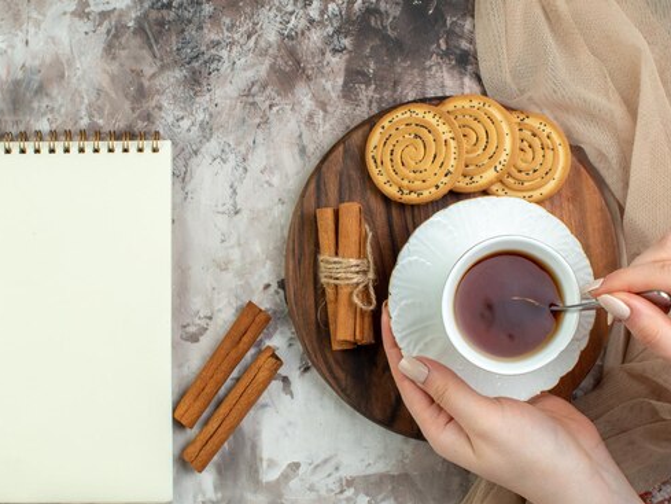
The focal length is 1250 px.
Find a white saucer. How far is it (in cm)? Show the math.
Pixel: (437, 265)
Edges: (453, 205), (508, 394)
Span in the image = √((508 - 453)² + (394 - 205)²) = 197 px
Actual span ≈ 11.0 cm
Distance = focal length × actual span / span in the image = 1250 × 11.0 / 197 = 69.8 cm
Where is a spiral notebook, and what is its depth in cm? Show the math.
Pixel: (44, 319)
Edges: (44, 500), (50, 135)
Span in the image = √((50 - 44)² + (500 - 135)²) = 365 px
Actual span ≈ 23.4 cm
Distance = focal length × actual span / span in the image = 1250 × 23.4 / 365 = 80.1 cm
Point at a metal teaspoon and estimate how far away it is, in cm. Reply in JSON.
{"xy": [594, 304], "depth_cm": 65.1}
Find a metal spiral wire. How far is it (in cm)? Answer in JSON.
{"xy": [40, 143], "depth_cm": 79.9}
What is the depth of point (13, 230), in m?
0.799
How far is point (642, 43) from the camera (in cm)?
76.1
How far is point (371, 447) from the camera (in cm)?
80.5
